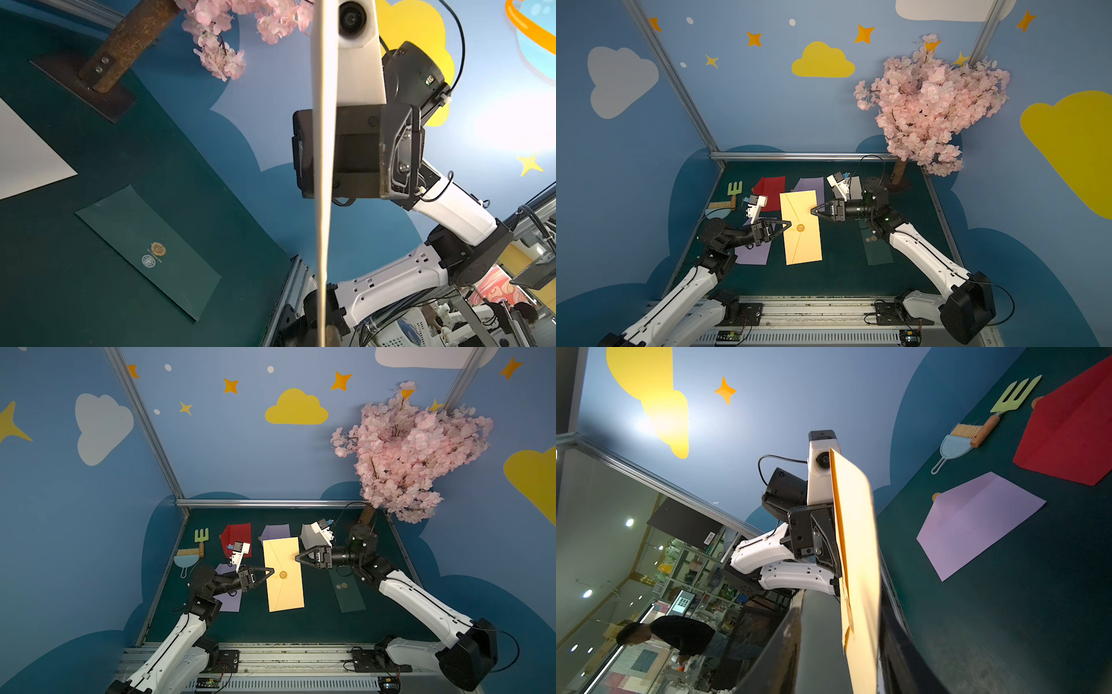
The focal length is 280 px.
Prompt: Which one's nearer, the spot at pixel (209, 13) or the spot at pixel (514, 209)?
Response: the spot at pixel (209, 13)

Prompt: Which one's nearer, the spot at pixel (451, 186) or the spot at pixel (553, 91)?
Response: the spot at pixel (451, 186)

Prompt: Which one's nearer, the spot at pixel (107, 193) or the spot at pixel (542, 67)?
Response: the spot at pixel (107, 193)

Prompt: Depth estimate for the spot at pixel (274, 206), please. Give it in centimetres.
Response: roughly 79.5 cm

Prompt: Taking depth into account, what's the distance between the spot at pixel (274, 206) and the spot at pixel (542, 67)? Give it in centimetres.
Response: roughly 74.0 cm

Prompt: What is the true 3D distance from the spot at pixel (514, 209) to the spot at pixel (451, 186)? Give it in centimetres.
Response: roughly 50.2 cm

